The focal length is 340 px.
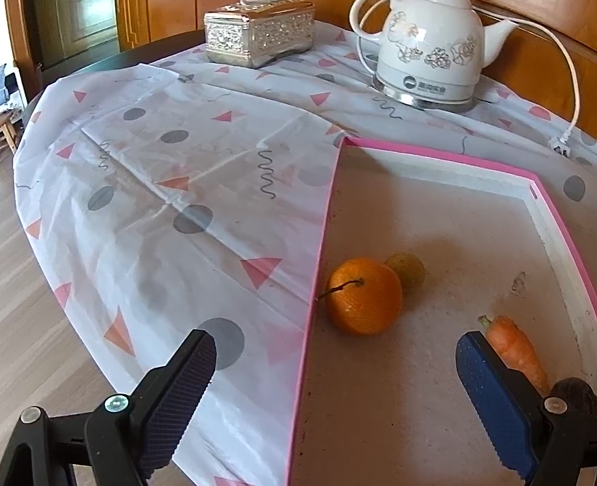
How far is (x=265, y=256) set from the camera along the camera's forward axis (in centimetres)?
21.9

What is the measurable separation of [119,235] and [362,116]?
10.73 inches

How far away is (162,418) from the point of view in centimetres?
7.3

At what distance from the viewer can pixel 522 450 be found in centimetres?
5.3

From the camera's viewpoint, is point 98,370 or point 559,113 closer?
point 98,370

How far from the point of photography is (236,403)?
6.17 inches

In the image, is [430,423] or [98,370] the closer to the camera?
[430,423]

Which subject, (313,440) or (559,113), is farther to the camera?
(559,113)

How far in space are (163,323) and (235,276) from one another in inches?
2.12

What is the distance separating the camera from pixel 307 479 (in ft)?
0.414

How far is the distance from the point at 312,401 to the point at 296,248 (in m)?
0.103

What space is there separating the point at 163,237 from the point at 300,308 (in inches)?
4.42

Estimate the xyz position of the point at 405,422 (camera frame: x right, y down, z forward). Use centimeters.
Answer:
(5.1, 8.9, 14.4)

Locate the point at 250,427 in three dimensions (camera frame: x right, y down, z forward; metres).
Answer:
(-0.026, 0.092, 0.150)

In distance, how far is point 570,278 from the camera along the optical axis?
187 millimetres

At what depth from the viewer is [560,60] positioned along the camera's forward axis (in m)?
0.338

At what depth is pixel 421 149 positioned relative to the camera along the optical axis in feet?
0.888

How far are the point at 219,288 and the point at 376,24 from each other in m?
0.556

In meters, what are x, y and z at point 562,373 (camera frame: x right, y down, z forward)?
(0.164, 0.085, 0.153)

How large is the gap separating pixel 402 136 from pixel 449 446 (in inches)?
11.50

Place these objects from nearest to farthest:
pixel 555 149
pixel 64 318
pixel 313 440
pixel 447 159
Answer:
pixel 313 440
pixel 64 318
pixel 447 159
pixel 555 149

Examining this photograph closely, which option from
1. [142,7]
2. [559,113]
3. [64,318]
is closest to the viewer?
[64,318]

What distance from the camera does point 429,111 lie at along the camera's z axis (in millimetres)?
385
